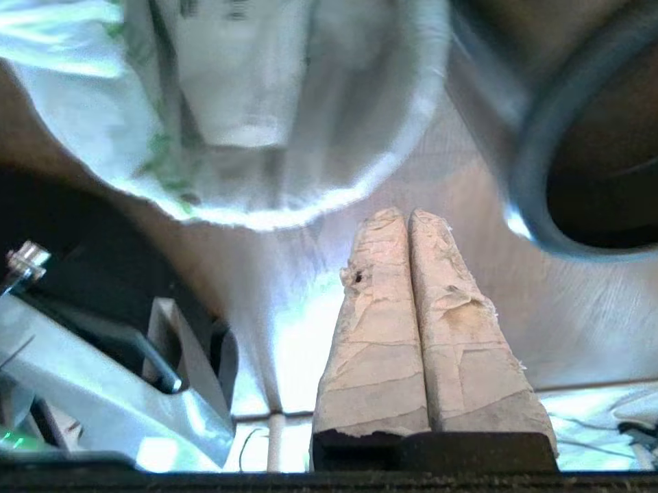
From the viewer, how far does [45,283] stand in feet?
1.59

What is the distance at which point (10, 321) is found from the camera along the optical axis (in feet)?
1.49

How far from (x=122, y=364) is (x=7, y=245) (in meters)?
0.18

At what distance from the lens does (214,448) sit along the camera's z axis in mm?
688

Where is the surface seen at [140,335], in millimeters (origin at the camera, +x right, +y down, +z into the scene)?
(-238, 114, 581)

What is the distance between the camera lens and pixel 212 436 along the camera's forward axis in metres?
0.69

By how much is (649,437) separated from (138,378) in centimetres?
150.6

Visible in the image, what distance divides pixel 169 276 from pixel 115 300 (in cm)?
15.1

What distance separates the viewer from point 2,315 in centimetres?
45.0

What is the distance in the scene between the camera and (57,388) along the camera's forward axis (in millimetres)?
498

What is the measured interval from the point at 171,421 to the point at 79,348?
0.17 meters

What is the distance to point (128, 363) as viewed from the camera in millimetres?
575

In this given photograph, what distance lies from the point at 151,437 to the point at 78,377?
143 mm

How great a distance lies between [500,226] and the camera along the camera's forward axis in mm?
698

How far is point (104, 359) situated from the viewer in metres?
0.54

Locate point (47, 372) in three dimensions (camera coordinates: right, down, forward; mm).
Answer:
(-292, 132, 483)

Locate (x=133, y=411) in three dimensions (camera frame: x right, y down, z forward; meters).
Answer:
(-0.237, 0.201, 0.555)
